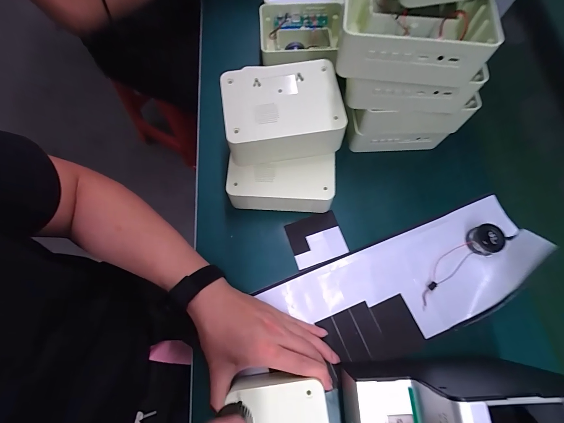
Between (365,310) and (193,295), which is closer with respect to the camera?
(193,295)

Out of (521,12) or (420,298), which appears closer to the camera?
(420,298)

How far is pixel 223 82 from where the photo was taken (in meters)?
0.336

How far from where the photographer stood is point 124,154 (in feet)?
4.062

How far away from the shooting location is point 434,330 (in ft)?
1.145

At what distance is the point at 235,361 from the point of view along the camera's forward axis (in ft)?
0.957

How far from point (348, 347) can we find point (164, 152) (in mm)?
1127

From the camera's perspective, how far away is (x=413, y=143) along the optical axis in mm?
414

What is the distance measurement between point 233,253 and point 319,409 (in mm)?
205

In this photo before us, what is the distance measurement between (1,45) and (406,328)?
4.908ft

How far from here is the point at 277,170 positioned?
14.35 inches

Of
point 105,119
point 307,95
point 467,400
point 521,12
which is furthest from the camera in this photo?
point 105,119

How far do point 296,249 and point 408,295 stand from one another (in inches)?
6.26

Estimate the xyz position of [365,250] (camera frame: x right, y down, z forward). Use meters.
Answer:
(0.115, 0.054, 0.380)

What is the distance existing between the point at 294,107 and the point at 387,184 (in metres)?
0.282

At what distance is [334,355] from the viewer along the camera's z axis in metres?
0.335

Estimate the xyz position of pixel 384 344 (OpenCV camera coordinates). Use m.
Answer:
(0.126, 0.164, 0.342)

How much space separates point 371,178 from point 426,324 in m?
0.263

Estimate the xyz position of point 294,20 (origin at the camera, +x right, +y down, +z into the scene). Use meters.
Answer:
(0.022, -0.332, 0.481)

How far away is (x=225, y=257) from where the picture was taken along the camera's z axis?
380mm

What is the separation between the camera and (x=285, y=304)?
14.23 inches

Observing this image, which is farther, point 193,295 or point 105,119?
point 105,119

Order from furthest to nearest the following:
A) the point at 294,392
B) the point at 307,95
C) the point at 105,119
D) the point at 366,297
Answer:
the point at 105,119, the point at 366,297, the point at 307,95, the point at 294,392
